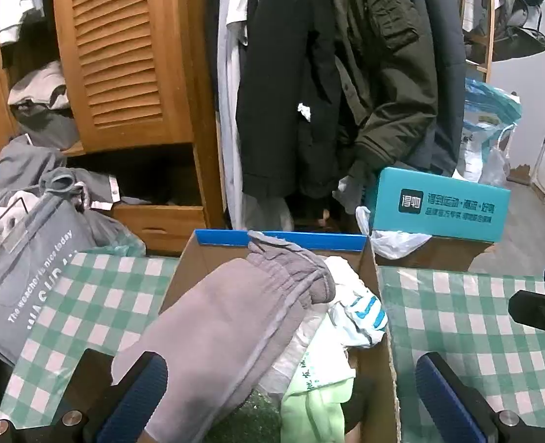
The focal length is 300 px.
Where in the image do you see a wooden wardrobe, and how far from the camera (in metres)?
[125, 49], 0.588 metres

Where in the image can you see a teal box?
(444,208)

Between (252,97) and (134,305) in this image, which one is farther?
(252,97)

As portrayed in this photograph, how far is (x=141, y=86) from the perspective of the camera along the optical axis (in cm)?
65.3

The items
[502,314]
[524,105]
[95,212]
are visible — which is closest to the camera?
[502,314]

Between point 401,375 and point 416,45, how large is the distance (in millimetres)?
560

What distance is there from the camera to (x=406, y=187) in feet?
1.874

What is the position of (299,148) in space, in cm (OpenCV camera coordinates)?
(5.7, -16.1, 64.9)

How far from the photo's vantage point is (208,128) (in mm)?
776

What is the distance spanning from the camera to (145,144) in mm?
752

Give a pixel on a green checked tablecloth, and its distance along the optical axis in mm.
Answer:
(478, 328), 359 mm

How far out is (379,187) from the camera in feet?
1.904

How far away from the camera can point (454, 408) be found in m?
0.064

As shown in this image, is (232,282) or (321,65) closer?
(232,282)

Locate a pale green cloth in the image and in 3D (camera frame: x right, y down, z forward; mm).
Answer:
[316, 422], at (40, 186, 234)

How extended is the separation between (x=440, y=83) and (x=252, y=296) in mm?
570

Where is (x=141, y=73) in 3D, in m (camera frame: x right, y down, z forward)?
(-0.322, -0.375, 0.629)

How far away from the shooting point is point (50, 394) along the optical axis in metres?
0.293

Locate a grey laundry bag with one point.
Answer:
[27, 289]

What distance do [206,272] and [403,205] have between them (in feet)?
1.361

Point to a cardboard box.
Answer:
(382, 431)

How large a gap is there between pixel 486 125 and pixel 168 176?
1005 mm

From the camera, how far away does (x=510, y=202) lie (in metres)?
1.302
